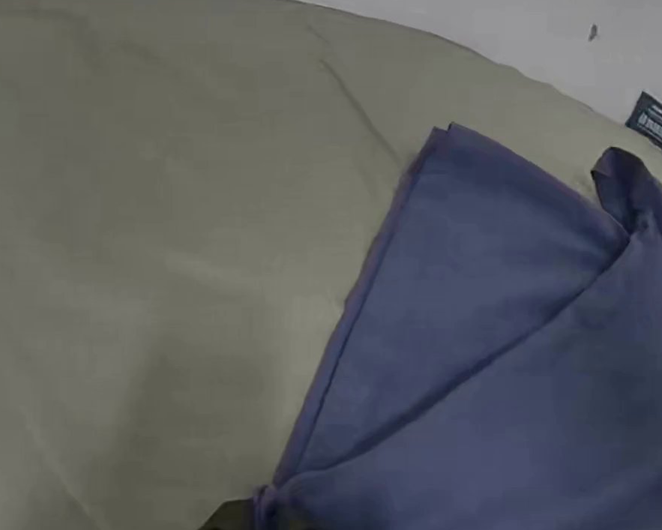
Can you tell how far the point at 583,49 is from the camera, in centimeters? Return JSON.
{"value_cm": 88.1}
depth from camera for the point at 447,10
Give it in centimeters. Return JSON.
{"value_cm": 86.0}
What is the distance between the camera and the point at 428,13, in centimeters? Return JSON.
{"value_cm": 86.5}
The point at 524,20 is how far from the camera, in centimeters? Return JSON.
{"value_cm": 85.7}
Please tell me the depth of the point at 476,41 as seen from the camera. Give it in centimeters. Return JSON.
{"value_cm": 89.9}
